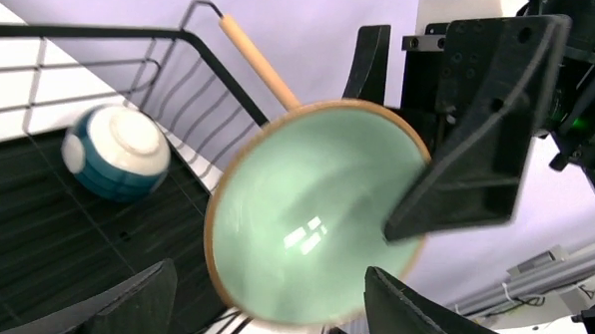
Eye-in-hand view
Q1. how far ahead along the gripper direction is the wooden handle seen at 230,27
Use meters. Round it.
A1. roughly 0.40m

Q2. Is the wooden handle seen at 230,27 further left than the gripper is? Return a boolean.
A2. true

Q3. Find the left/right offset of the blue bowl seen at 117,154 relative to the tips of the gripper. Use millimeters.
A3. left by 174mm

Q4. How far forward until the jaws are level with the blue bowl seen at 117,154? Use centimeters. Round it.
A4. roughly 24cm

